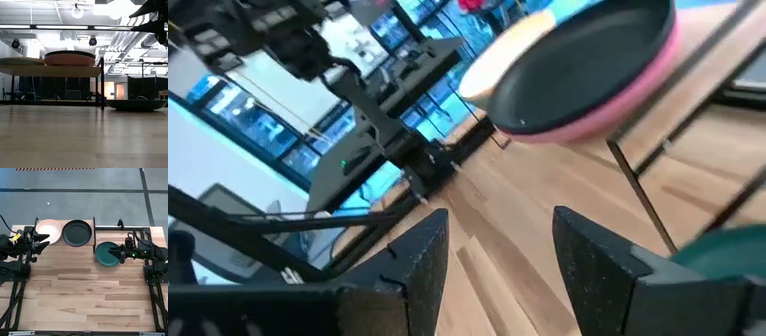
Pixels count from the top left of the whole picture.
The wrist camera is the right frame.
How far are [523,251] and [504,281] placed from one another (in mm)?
50

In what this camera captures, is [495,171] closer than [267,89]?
Yes

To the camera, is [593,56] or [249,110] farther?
[249,110]

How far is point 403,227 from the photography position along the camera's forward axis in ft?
2.247

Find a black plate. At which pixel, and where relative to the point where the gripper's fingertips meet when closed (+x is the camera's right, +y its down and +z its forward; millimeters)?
[588, 56], offset (112, -137, 210)

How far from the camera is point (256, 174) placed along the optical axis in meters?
2.993

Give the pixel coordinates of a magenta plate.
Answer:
[655, 80]

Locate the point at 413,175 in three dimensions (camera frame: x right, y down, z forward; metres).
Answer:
(-0.144, 0.019, 0.746)

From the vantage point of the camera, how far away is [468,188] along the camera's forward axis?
628 millimetres

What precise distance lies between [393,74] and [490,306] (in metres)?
0.926

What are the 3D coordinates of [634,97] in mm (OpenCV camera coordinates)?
(122, -54, 229)

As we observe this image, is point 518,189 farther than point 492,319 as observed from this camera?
Yes

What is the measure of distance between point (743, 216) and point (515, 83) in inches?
10.49

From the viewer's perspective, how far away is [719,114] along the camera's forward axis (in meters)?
0.380

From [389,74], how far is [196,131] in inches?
111.07

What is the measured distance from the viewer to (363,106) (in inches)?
27.03

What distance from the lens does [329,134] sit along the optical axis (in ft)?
10.320

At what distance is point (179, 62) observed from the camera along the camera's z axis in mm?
2727

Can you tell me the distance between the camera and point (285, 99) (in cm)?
286.5
